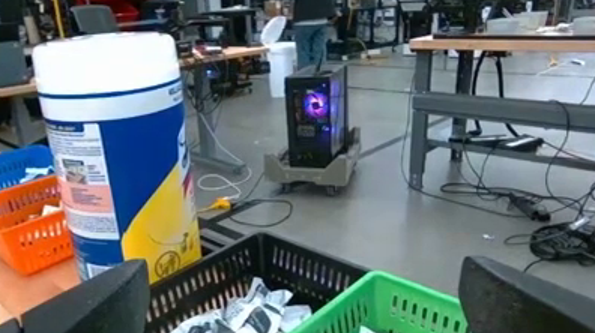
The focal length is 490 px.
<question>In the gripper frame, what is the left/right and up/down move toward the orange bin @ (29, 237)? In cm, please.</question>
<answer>left: 21.9 and down: 13.9</answer>
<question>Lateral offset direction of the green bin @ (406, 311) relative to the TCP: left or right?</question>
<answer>right</answer>
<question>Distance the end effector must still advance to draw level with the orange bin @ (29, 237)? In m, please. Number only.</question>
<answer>0.303</answer>
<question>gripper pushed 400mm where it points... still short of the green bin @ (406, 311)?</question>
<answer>no</answer>
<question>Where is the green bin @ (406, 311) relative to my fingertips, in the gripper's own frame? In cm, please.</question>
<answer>right: 8.6, down: 12.7 and forward: 17.2</answer>
